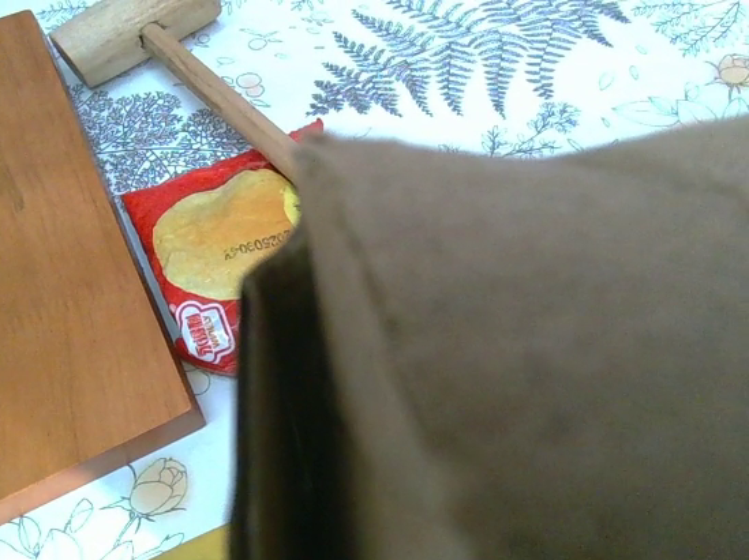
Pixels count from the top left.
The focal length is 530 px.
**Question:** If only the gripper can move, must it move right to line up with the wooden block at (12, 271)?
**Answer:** no

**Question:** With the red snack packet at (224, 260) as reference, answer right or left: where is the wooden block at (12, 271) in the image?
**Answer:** left

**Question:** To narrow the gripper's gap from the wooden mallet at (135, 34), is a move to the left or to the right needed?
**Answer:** left

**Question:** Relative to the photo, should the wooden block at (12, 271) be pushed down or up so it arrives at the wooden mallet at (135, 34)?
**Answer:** up

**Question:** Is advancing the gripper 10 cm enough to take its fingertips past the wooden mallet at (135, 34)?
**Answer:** no

